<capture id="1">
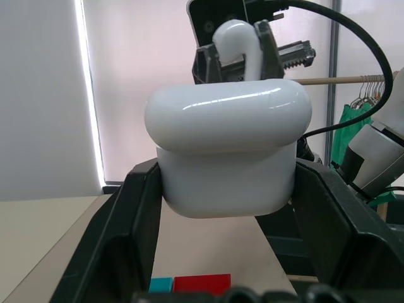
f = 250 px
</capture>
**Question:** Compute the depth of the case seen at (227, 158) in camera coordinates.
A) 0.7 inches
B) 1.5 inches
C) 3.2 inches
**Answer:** C) 3.2 inches

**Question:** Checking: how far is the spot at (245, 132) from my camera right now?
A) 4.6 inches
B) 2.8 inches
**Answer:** B) 2.8 inches

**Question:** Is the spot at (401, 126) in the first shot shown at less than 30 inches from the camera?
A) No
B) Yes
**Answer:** B) Yes

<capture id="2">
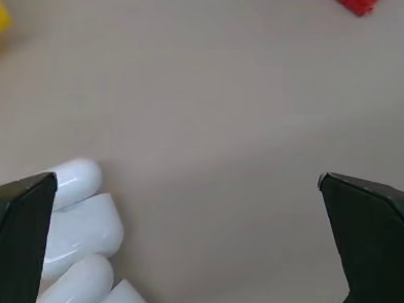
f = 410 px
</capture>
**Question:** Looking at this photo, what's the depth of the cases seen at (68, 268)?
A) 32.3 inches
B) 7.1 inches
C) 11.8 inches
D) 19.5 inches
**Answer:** B) 7.1 inches

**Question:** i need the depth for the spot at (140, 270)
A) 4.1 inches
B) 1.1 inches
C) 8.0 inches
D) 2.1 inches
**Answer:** C) 8.0 inches

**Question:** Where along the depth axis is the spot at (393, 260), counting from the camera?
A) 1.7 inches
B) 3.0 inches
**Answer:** B) 3.0 inches

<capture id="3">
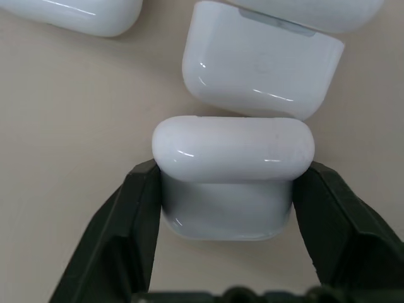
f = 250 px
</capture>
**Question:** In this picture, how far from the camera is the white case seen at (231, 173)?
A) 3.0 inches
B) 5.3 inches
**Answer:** A) 3.0 inches

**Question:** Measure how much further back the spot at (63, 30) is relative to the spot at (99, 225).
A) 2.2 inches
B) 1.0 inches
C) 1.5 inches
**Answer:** B) 1.0 inches

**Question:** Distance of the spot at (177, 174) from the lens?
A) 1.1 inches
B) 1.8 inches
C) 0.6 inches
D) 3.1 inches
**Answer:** D) 3.1 inches

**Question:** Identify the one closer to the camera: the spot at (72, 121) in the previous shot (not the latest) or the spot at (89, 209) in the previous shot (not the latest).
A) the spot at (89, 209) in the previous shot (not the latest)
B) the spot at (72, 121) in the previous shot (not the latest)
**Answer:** A) the spot at (89, 209) in the previous shot (not the latest)

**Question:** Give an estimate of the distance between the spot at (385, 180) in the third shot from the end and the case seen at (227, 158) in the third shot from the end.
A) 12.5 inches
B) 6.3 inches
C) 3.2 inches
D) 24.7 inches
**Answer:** A) 12.5 inches

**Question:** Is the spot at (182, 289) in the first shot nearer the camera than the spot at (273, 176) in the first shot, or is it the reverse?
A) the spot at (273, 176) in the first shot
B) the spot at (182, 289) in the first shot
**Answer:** A) the spot at (273, 176) in the first shot

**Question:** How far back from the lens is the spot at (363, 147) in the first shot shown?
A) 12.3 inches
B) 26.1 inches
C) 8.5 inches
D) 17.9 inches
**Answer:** A) 12.3 inches

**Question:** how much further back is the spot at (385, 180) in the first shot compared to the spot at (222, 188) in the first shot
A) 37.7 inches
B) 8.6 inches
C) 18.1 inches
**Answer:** B) 8.6 inches

